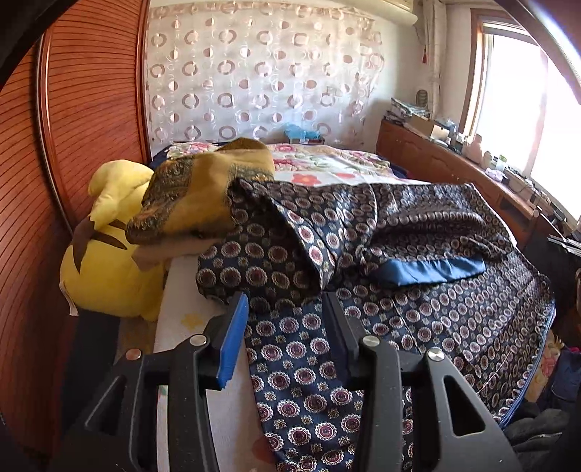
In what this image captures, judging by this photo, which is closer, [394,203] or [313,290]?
[313,290]

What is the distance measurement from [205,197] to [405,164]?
6.243 feet

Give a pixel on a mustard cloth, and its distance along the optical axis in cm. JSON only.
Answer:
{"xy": [207, 196], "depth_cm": 21.6}

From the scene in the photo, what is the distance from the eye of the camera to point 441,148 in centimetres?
121.1

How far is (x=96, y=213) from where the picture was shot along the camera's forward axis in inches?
11.37

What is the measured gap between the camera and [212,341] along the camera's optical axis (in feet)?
0.250

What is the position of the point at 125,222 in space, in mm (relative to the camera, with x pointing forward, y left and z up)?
(353, 307, 43)

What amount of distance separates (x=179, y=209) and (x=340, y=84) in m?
1.994

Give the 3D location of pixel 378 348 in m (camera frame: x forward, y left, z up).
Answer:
(0.068, -0.033, -0.037)

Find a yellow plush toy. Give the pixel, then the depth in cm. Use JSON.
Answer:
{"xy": [109, 261], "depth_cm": 29.0}

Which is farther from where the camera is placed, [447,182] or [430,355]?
[447,182]

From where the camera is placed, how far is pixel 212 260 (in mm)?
163

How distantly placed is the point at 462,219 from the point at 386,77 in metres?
2.102

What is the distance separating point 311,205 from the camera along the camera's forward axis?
0.198 meters

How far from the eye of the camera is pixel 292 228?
16.4 cm

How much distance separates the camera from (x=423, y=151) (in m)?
1.393

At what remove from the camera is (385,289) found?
0.652ft

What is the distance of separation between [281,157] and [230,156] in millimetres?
875

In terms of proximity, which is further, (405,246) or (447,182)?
(447,182)
